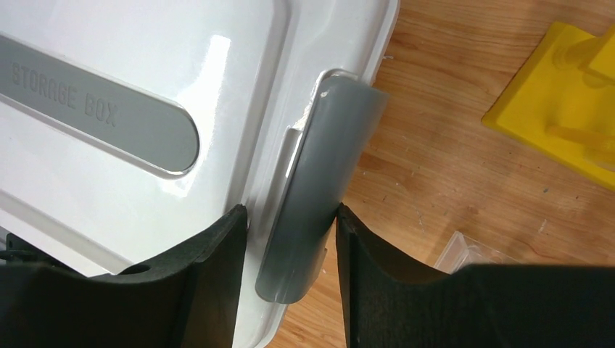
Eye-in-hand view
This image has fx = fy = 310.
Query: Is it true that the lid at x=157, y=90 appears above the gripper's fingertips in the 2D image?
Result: Yes
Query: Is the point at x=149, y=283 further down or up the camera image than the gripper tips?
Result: Down
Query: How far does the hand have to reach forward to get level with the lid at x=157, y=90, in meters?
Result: About 0.038 m
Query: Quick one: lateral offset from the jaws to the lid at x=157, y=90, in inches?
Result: Left 2.4 in
